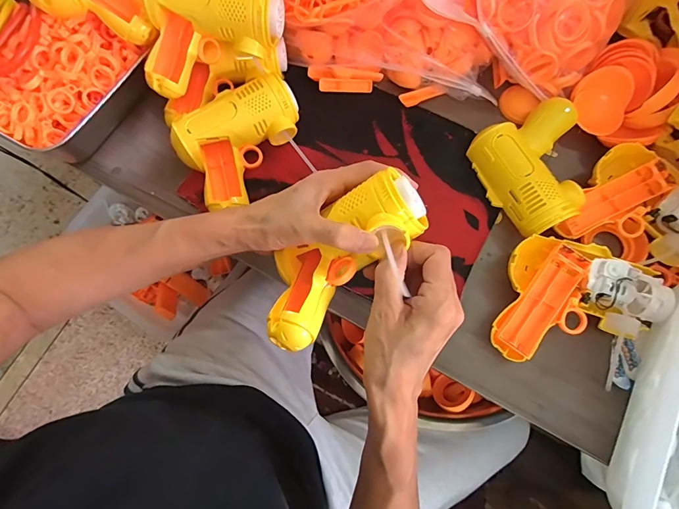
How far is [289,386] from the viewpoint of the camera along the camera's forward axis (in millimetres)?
470

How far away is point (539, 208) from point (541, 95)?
0.147m

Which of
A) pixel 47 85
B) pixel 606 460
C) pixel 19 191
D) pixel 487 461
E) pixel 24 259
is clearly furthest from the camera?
pixel 19 191

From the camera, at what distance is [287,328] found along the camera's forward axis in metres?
0.262

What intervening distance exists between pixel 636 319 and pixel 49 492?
45.1 cm

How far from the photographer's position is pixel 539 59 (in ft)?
1.285

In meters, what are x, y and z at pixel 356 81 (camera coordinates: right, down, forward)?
(0.021, -0.206, 0.436)

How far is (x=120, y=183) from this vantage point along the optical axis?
426mm

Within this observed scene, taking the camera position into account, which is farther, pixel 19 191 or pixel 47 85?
pixel 19 191

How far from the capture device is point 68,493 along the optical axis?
190 mm

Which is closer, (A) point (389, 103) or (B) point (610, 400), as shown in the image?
(B) point (610, 400)

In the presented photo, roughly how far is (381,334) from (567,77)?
1.199 ft

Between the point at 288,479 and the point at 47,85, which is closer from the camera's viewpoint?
the point at 288,479

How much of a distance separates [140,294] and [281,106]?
0.432 metres

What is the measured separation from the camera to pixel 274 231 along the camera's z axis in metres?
0.281

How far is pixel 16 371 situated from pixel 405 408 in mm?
1237

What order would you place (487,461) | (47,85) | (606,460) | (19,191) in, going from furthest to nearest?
1. (19,191)
2. (487,461)
3. (47,85)
4. (606,460)

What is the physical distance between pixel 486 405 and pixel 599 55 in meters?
0.458

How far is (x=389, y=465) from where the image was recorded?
0.877ft

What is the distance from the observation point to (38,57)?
37.6 cm

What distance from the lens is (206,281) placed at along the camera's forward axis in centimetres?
64.0

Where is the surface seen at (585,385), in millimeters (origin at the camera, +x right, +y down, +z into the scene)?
(235, 125, 350)

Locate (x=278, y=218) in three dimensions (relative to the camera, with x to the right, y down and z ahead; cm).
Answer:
(-4.6, -2.7, 28.0)
